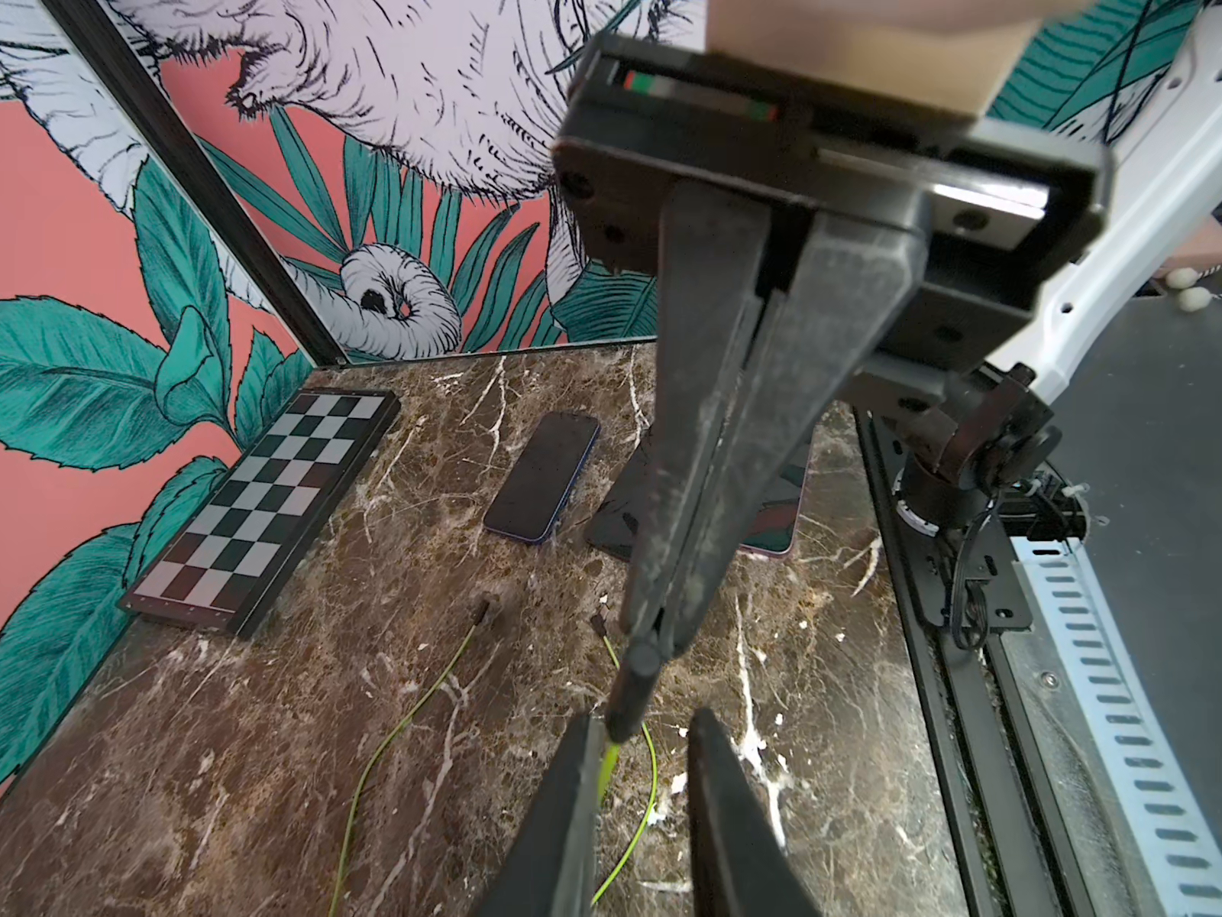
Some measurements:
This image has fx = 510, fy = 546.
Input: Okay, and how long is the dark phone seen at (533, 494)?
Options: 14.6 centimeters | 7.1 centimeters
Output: 14.6 centimeters
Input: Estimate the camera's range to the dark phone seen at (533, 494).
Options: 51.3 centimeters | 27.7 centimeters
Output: 51.3 centimeters
